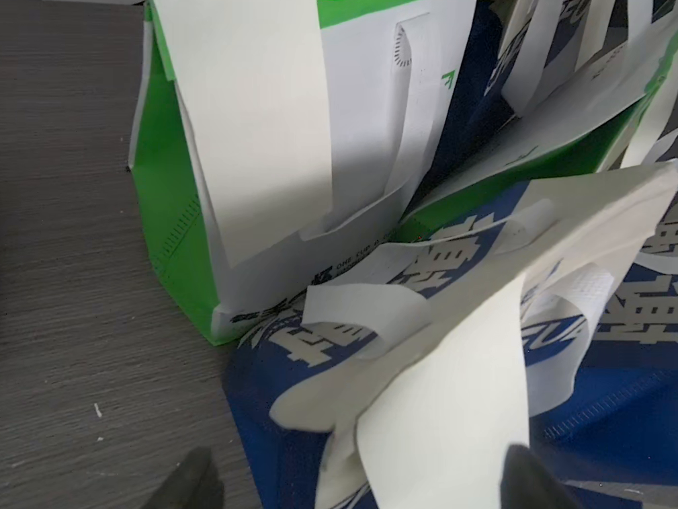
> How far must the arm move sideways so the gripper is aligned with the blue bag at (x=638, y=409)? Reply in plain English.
Centering the tool tip on the blue bag at (x=638, y=409) calls for a sideways translation of 196 millimeters right.
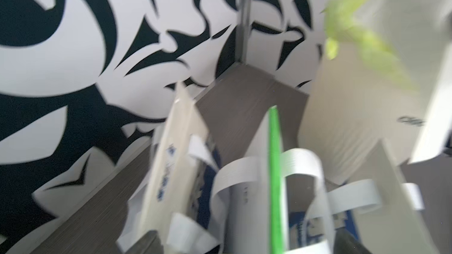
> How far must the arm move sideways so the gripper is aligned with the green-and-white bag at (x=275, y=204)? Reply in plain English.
Centering the tool tip on the green-and-white bag at (x=275, y=204) calls for a sideways translation of 24 millimeters right.
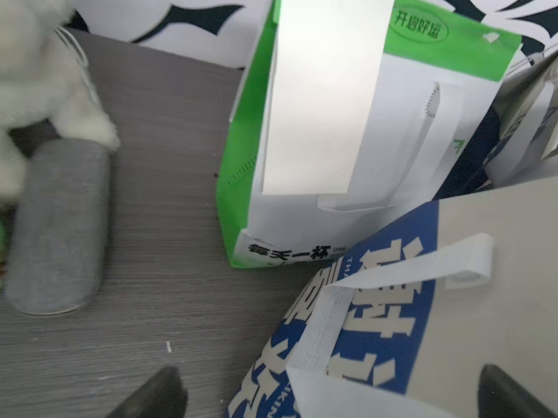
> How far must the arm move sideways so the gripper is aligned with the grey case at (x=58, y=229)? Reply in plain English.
Centering the tool tip on the grey case at (x=58, y=229) calls for a sideways translation of 216 millimeters left.
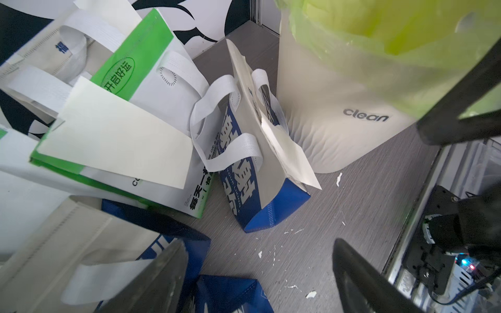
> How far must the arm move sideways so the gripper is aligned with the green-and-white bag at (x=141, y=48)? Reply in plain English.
Centering the tool tip on the green-and-white bag at (x=141, y=48) calls for a sideways translation of 128 millimeters left.
